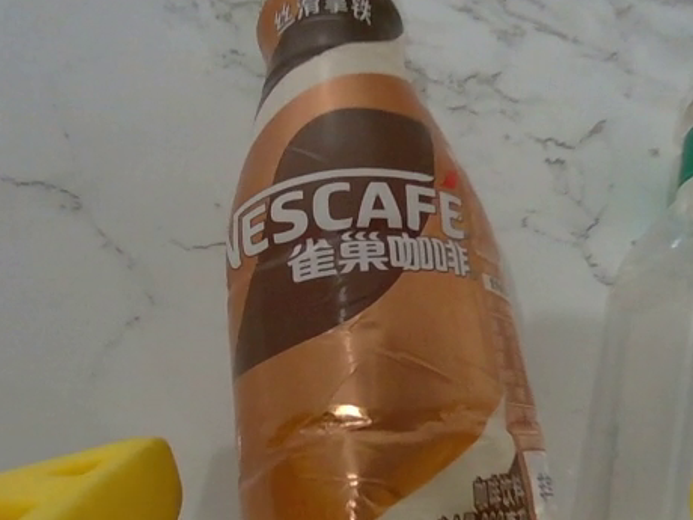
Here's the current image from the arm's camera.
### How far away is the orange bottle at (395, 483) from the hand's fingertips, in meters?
Around 0.009 m to the orange bottle at (395, 483).

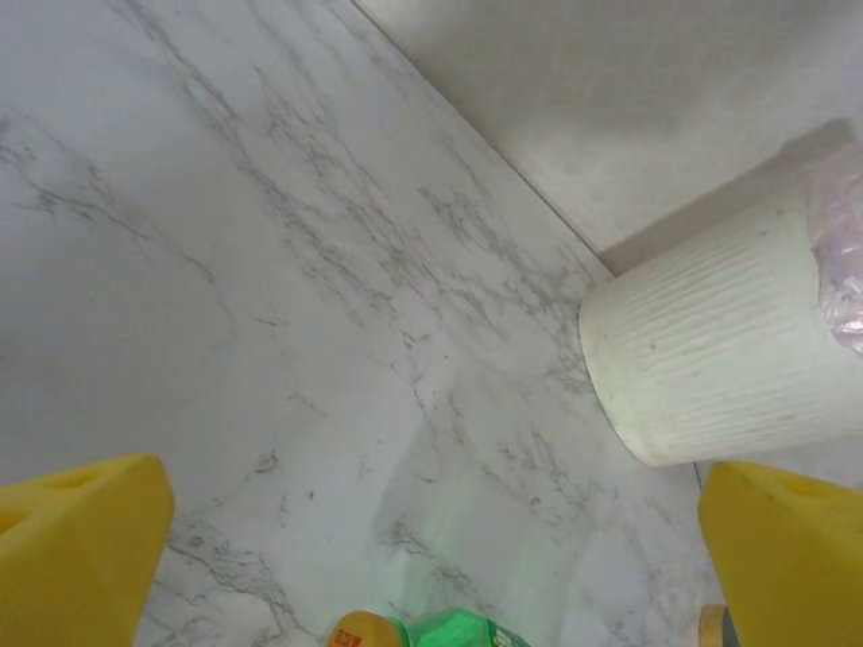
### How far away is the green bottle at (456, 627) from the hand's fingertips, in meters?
Around 0.169 m to the green bottle at (456, 627).

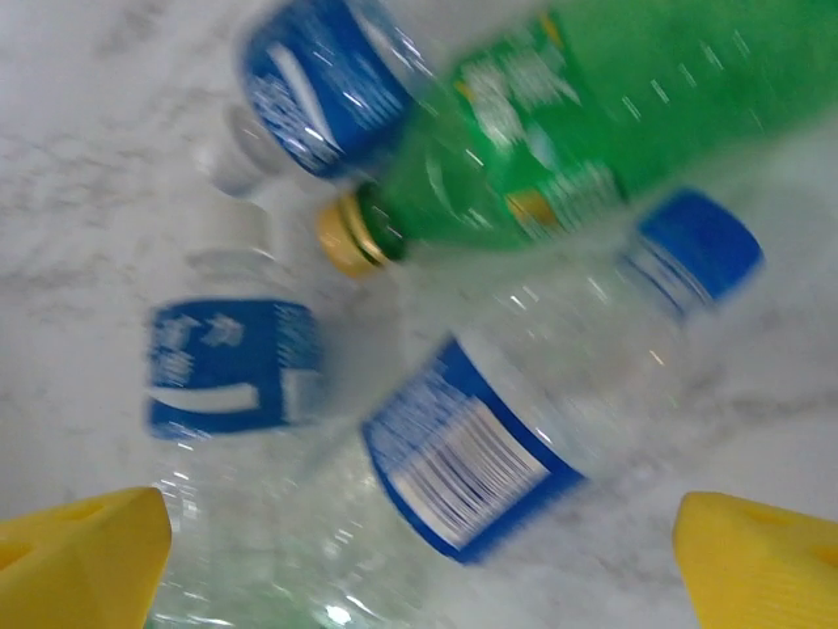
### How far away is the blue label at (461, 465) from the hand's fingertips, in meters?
Around 0.042 m to the blue label at (461, 465).

